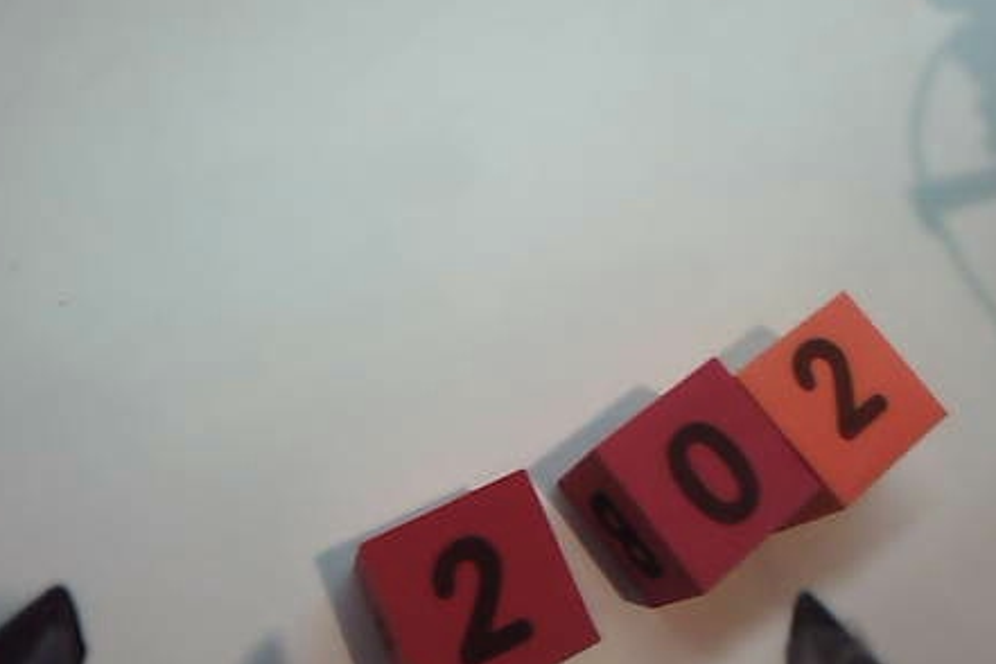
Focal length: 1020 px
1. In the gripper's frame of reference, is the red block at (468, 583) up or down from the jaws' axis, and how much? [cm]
down: 14.1 cm
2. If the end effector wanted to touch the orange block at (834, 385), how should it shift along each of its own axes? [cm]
right: 10.2 cm; down: 11.9 cm; forward: 18.9 cm
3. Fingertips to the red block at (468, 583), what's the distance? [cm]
19.2 cm
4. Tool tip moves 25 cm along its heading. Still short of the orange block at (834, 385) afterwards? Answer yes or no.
no
